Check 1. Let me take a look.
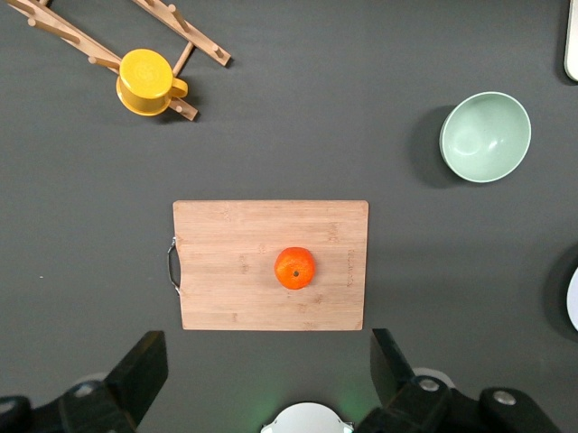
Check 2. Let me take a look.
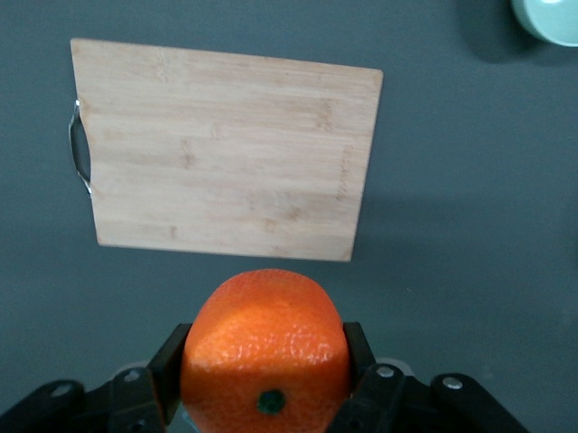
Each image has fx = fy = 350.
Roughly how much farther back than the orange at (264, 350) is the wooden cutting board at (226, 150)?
Just about 0.287 m.
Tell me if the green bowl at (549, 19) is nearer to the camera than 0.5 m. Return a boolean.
true
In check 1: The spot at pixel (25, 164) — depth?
It's roughly 0.591 m from the lens.
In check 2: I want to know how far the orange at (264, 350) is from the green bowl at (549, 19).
Approximately 0.447 m.
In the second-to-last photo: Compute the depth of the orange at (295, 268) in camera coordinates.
It's 0.556 m away.
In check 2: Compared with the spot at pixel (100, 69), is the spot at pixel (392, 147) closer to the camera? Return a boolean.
false
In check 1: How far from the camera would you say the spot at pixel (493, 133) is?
It's roughly 0.562 m from the lens.
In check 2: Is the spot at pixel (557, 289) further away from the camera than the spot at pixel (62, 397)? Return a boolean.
true
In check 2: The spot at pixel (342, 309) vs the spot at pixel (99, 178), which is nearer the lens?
Going with the spot at pixel (99, 178).
